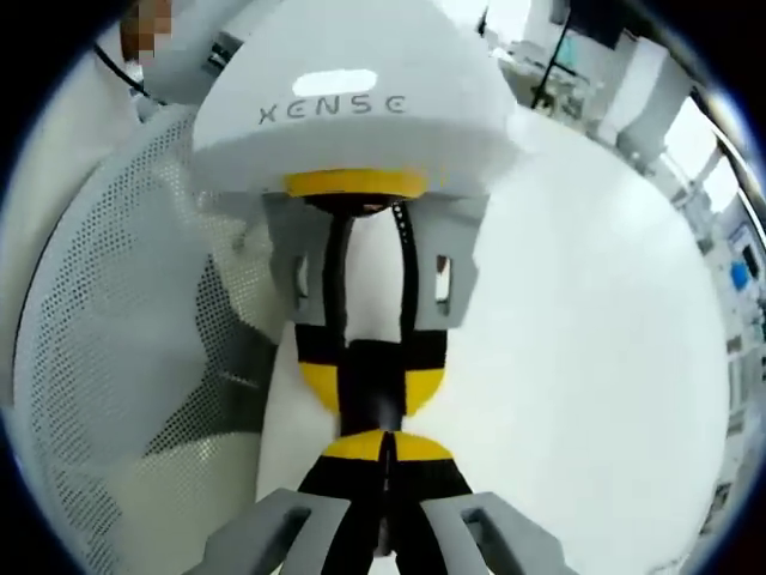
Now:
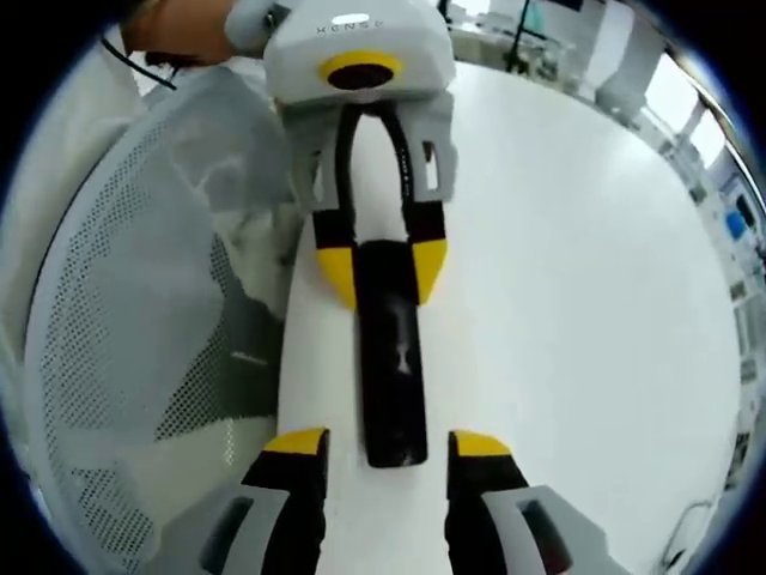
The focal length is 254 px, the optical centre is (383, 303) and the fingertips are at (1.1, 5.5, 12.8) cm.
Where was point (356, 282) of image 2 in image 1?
[339, 389]
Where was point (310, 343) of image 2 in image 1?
[289, 434]
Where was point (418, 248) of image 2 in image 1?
[411, 375]
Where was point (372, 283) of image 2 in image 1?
[359, 382]
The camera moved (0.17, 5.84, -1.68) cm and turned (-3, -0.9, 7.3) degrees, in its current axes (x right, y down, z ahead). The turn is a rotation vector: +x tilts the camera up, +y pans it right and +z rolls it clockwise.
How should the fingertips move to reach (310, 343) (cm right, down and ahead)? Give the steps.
In image 1: (289, 434)
Lens distortion: too large to triangulate
Depth by eye ≈ 18.1 cm
Right of the camera ≈ -5.4 cm
Down from the camera ≈ 2.9 cm
Offset = (right, down, depth) - fingertips = (-5.4, 2.9, 18.1) - (1.1, 5.5, 12.8) = (-6.5, -2.6, 5.3) cm
Between the fingers? no
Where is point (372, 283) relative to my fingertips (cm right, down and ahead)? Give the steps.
In image 1: (359, 382)
Lens distortion: small
With the camera's turn undone = (359, 382) rotated by (3, 0.9, -7.3) degrees = (373, 370)
Shift in y = 370 - 283 = 87 px
Pixels from centre = 370 - 303 = 67 px
Depth = (focal length · move down - pixels from centre · move ahead) / shift = (254 · 5.84 - 67 · (-1.68)) / 87 = (1483.36 - (-112.56)) / 87 = 1595.92 / 87 = 18.3 cm
Right of the camera = (x - centre x) · depth / focal length = (372 - 383) · 18.3 / 254 = -0.8 cm
Down from the camera = (y - centre y) · depth / focal length = (283 - 303) · 18.3 / 254 = -1.4 cm
Offset = (right, down, depth) - fingertips = (-0.8, -1.4, 18.3) - (1.1, 5.5, 12.8) = (-1.9, -6.9, 5.5) cm
Between the fingers? no
